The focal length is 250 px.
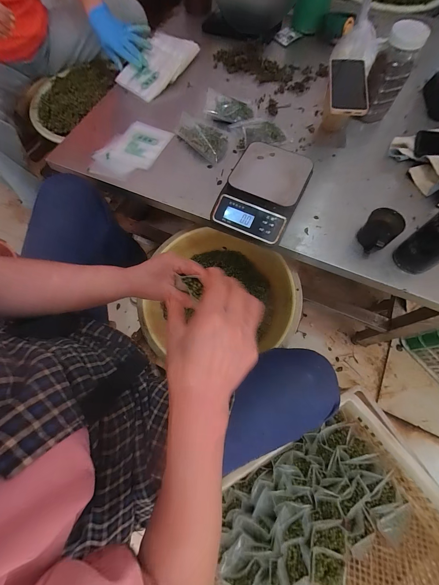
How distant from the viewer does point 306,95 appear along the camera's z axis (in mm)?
697

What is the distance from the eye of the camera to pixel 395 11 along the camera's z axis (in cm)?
83.0

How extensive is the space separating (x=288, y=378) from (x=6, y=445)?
0.360 metres

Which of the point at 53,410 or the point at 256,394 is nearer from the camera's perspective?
the point at 53,410

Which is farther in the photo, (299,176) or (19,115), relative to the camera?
(19,115)

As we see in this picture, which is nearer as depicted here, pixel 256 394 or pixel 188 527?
pixel 188 527

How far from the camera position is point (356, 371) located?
2.797ft

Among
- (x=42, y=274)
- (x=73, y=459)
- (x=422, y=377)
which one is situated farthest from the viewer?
(x=422, y=377)

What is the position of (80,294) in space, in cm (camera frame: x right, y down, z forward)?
(-19.8, 0.3, 35.3)

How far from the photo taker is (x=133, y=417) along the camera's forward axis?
0.355 meters

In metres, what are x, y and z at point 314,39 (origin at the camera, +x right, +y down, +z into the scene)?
(0.319, -0.849, 0.833)

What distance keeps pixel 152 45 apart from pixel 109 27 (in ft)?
0.451

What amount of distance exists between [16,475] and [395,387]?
1.019 metres

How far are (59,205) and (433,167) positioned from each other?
825mm

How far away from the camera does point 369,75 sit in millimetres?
601

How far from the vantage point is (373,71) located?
0.589 meters

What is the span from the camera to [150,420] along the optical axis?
38.3 centimetres

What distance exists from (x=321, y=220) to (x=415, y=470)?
0.518 metres

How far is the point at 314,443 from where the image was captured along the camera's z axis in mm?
555

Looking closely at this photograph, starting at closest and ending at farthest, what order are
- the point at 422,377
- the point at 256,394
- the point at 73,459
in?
the point at 73,459, the point at 256,394, the point at 422,377

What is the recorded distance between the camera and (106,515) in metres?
0.300

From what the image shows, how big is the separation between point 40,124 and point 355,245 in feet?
3.204

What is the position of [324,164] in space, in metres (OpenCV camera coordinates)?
(0.255, -0.312, 0.602)
